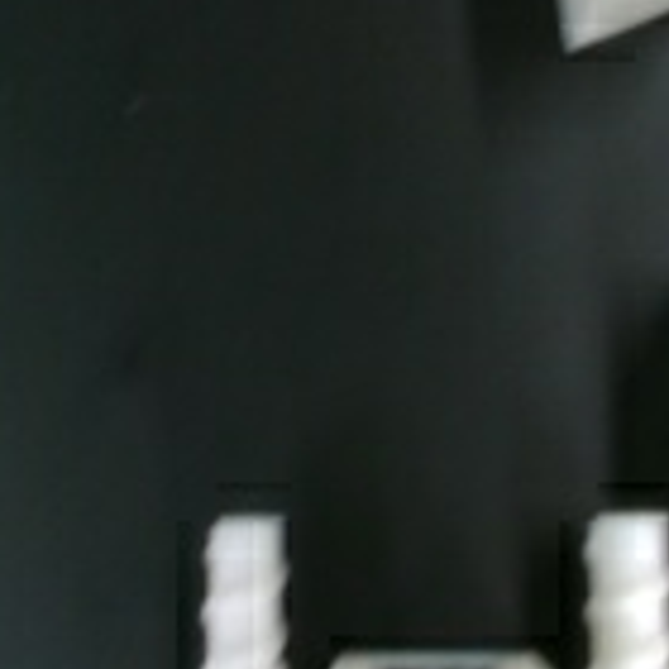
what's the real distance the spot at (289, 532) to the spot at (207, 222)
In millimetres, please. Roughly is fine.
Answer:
about 41 mm
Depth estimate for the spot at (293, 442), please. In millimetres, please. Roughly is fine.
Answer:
about 156 mm
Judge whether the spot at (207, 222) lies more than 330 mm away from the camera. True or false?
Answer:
false
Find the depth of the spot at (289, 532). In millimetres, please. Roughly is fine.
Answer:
about 155 mm
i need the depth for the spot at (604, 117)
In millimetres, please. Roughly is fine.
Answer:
about 155 mm
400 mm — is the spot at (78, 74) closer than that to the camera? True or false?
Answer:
true
